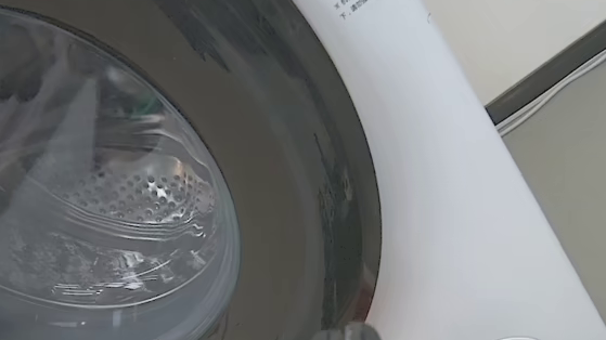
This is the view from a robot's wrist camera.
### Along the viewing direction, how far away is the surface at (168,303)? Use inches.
The surface at (168,303) is at a depth of 18.6 inches.

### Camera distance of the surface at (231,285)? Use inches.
The estimated depth of the surface at (231,285) from the camera is 16.9 inches.

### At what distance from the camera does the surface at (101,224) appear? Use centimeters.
In this image, the depth of the surface at (101,224) is roughly 46.1 centimeters.

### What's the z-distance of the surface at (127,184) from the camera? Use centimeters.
The range from the camera to the surface at (127,184) is 44.7 centimeters.

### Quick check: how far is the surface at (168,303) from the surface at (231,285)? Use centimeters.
Between the surface at (168,303) and the surface at (231,285), the distance is 8.1 centimeters.

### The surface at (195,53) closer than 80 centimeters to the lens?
yes

